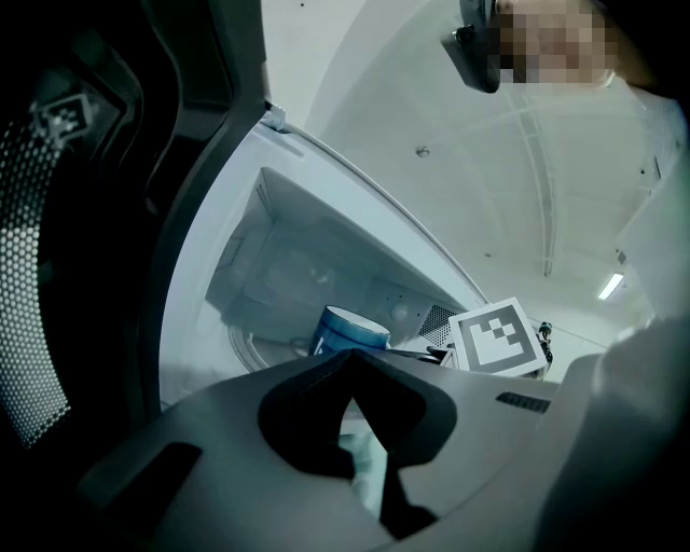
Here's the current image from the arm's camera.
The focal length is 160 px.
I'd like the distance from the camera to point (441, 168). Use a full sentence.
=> From where the picture was taken, point (441, 168) is about 2.285 metres away.
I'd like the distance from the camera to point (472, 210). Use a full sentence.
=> From where the picture was taken, point (472, 210) is about 2.740 metres away.
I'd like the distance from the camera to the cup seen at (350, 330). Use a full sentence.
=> From where the picture was taken, the cup seen at (350, 330) is about 0.159 metres away.
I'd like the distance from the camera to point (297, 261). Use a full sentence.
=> From where the picture was taken, point (297, 261) is about 0.340 metres away.
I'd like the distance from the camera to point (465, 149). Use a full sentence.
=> From where the picture was taken, point (465, 149) is about 1.739 metres away.
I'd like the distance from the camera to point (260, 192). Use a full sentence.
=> From where the picture was taken, point (260, 192) is about 0.106 metres away.
